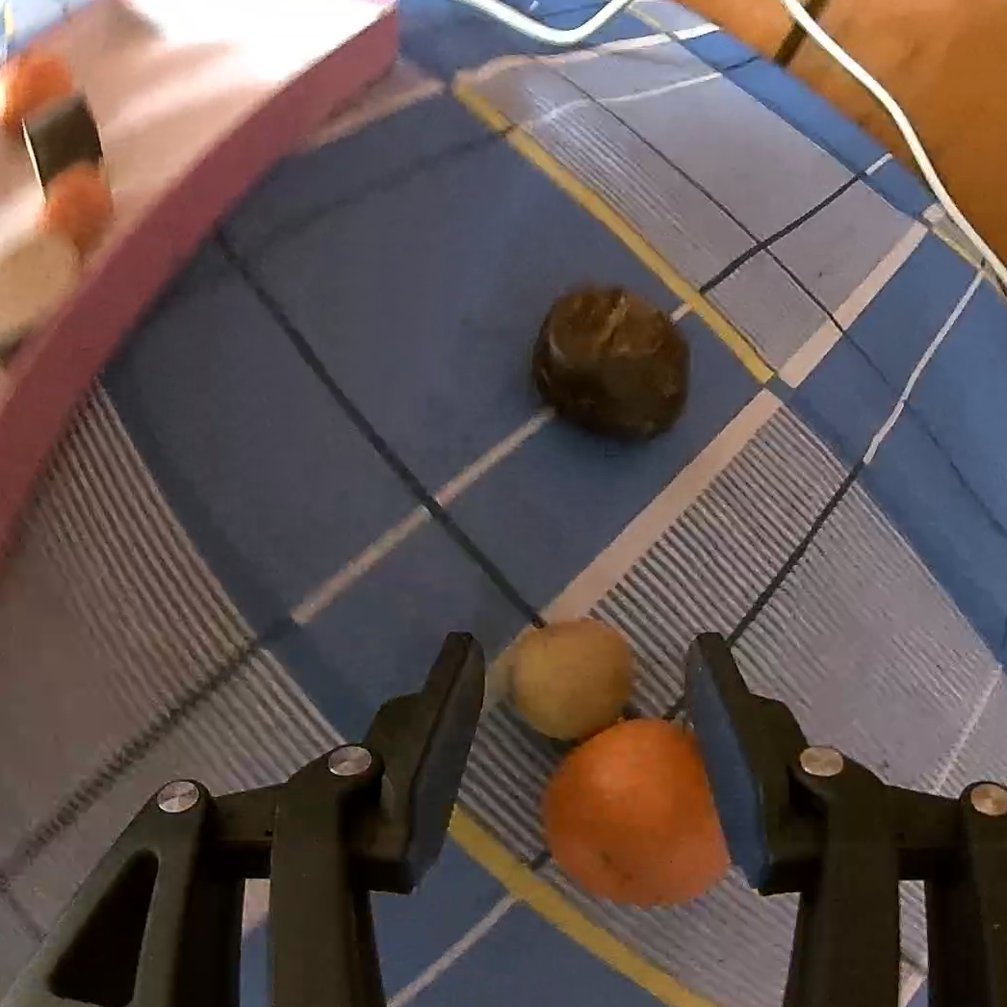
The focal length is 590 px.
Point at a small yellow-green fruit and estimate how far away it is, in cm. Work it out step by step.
Location: (572, 671)
Endpoints: (510, 690), (634, 670)
Span in the image = sqrt((634 - 510)^2 + (690 - 670)^2) = 126 px
True span: about 2.6 cm
Distance = focal length * true span / span in the image = 590 * 2.6 / 126 = 12.2 cm
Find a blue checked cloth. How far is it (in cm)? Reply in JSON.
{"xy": [229, 572], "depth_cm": 11.6}
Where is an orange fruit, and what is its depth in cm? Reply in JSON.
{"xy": [631, 823], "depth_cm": 9.4}
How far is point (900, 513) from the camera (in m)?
0.181
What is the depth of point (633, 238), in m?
0.187
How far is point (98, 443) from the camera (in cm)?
11.2
